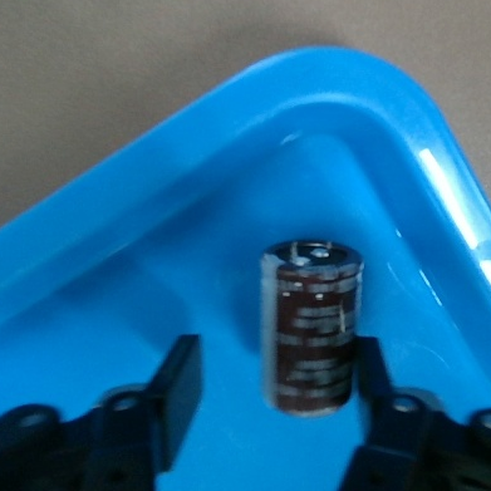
1. Which half of the picture would contain the part of the blue tray at 455,191, left or right, after a flip that keeps the left and right edges where they are?
right
2. If this photo were printed and then turned round through a half circle, which side would the blue tray at 455,191 be on, left or right?
left
